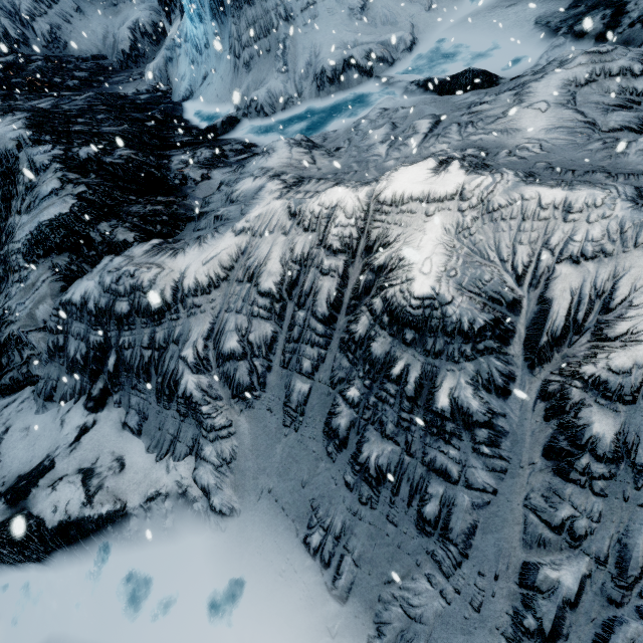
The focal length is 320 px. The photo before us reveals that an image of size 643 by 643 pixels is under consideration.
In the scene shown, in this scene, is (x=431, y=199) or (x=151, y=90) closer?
(x=431, y=199)

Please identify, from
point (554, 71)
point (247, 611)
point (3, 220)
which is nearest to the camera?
point (247, 611)

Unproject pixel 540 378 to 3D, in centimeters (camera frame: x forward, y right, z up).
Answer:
(255, 173, -45)

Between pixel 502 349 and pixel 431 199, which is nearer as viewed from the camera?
pixel 502 349

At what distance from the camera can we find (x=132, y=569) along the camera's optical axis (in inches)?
160

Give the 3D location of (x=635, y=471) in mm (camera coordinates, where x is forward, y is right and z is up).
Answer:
(2111, 2062, -986)

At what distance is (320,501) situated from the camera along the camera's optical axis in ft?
10.9

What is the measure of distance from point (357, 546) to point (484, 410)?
178 cm

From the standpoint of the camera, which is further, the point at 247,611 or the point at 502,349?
the point at 247,611

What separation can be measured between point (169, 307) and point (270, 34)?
881cm

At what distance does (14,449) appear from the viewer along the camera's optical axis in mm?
5379

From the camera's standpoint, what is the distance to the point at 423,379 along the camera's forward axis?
110 inches

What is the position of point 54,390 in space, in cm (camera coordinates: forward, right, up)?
(566, -470, -121)

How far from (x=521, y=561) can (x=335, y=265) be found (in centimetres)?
299

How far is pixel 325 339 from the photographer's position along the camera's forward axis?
3.58 m

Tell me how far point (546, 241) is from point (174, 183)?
6.98m

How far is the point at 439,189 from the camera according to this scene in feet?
10.2

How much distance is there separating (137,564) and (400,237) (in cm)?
506

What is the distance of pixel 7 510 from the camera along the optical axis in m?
4.25

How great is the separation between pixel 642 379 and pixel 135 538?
5.42 metres

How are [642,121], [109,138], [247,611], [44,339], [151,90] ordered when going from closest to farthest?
[247,611] < [642,121] < [44,339] < [109,138] < [151,90]

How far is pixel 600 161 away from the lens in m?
3.54

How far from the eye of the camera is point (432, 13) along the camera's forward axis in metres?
8.49
